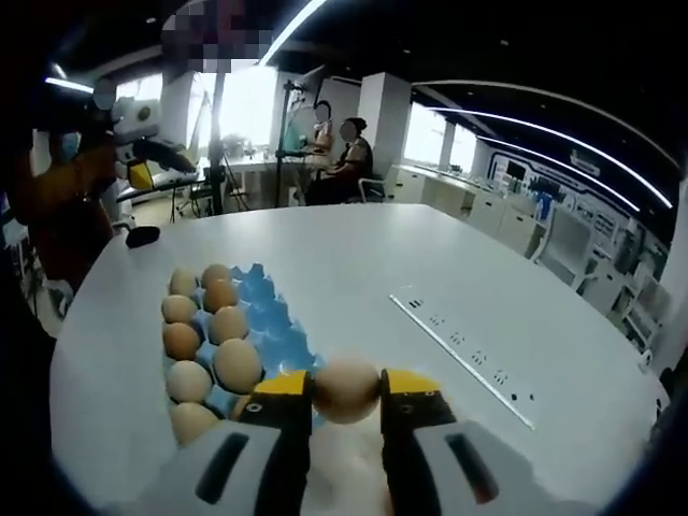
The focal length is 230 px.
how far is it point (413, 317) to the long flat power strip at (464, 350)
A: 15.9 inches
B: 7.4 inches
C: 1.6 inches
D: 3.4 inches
D
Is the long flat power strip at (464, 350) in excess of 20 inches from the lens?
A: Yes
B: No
B
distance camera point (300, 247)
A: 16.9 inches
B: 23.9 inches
A
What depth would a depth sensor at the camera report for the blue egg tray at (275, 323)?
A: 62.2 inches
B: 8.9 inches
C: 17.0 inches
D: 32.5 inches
B
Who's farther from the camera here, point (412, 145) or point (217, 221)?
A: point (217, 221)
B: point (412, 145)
B
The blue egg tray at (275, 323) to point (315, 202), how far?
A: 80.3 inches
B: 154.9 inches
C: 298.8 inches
A
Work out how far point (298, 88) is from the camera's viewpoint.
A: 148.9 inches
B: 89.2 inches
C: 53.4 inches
C
